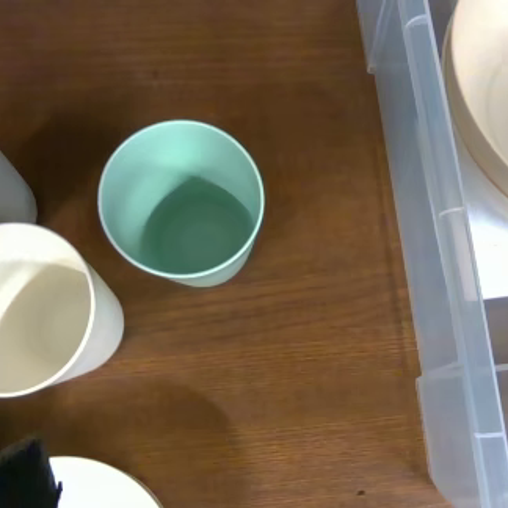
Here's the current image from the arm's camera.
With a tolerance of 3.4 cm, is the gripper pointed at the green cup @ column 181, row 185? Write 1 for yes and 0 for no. 0
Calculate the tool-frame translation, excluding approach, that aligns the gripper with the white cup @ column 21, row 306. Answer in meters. Left: 0.160 m, then down: 0.067 m.
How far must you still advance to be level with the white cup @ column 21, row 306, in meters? About 0.183 m.
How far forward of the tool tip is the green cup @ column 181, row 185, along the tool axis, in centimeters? About 22.3 cm.
